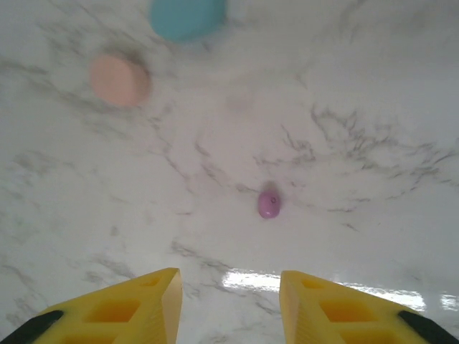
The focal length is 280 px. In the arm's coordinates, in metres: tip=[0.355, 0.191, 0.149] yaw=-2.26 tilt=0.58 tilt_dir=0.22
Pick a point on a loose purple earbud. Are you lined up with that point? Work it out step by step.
Loose purple earbud: pixel (269, 203)
Where the gripper would land: (313, 204)
Gap right in the picture ≈ -0.030 m
Gap up in the picture ≈ 0.000 m
Picture right, in the arm's axes = (cos(yaw), sin(yaw)) = (cos(-2.26), sin(-2.26)) = (-0.636, -0.772)
Picture up, in the arm's axes = (-sin(yaw), cos(yaw)) = (0.772, -0.636)
Move = gap right × picture right + gap up × picture up = -0.030 × (-0.636, -0.772) + 0.000 × (0.772, -0.636) = (0.019, 0.023) m
Target = tip + move = (0.355, 0.191) + (0.019, 0.023) = (0.374, 0.214) m
Distance to move = √(0.019² + 0.023²) = 0.030 m
Lined up (within 0.02 m)? 0.030 ≥ 0.02, so no
